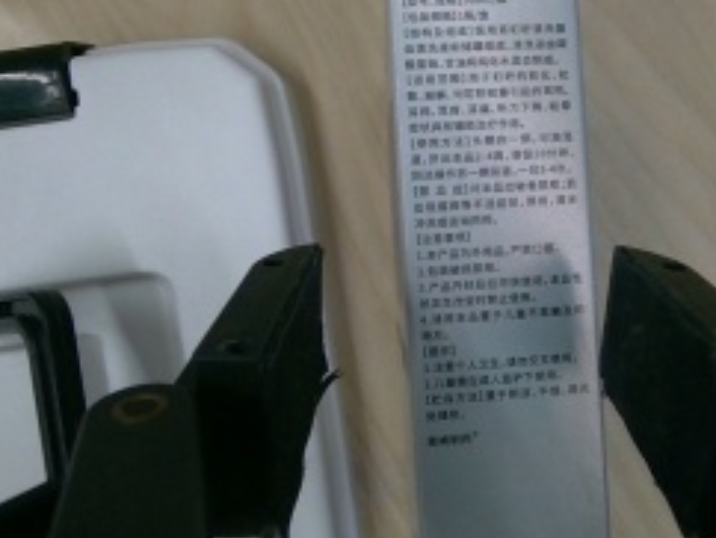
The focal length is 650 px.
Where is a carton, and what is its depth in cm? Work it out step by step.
Position in the image: (498, 276)
Endpoints: (402, 276), (594, 268)
Size in the image = √((594 − 402)² + (276 − 268)²) = 192 px
True size ≈ 3.5 cm
Distance from the camera = focal length × true size ÷ size in the image = 650 × 3.5 ÷ 192 = 11.8 cm
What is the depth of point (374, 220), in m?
0.204
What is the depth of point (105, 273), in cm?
17.3
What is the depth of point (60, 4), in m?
0.201
